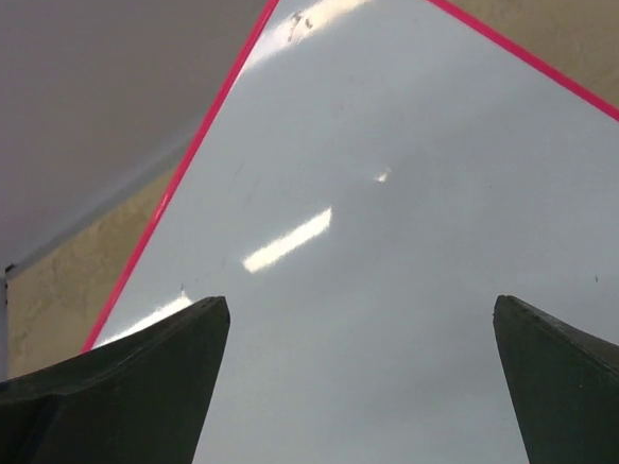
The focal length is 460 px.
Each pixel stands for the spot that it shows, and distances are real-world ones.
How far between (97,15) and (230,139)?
243mm

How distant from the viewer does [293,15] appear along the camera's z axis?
0.27 meters

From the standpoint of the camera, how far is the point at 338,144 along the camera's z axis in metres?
0.28

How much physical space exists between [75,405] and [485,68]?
256mm

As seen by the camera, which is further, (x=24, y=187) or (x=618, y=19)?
(x=24, y=187)

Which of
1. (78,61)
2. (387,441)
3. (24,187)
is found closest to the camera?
(387,441)

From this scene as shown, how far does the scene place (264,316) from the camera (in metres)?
0.31

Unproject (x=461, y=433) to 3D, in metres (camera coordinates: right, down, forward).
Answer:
(0.101, 0.134, 0.295)

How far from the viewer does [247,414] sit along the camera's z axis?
12.47 inches

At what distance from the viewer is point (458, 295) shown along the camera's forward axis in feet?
0.92

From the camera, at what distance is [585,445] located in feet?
0.26

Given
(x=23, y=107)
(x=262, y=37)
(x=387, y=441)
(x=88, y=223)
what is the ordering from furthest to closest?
(x=88, y=223), (x=23, y=107), (x=387, y=441), (x=262, y=37)

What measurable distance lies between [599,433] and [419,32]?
23.8 cm

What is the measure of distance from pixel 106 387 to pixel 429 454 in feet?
0.91

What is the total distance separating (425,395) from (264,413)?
108mm

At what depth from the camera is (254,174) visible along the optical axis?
29.2cm

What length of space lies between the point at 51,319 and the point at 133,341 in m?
0.73

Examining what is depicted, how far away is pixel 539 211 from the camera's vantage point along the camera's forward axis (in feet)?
0.86

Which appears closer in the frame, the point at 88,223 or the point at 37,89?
the point at 37,89

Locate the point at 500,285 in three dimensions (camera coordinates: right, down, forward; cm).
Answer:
(11.8, 3.3, 27.4)

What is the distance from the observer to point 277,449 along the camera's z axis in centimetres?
31.6

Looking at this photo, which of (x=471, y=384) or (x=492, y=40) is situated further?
(x=471, y=384)

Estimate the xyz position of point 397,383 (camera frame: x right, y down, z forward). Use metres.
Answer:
(0.058, 0.099, 0.297)
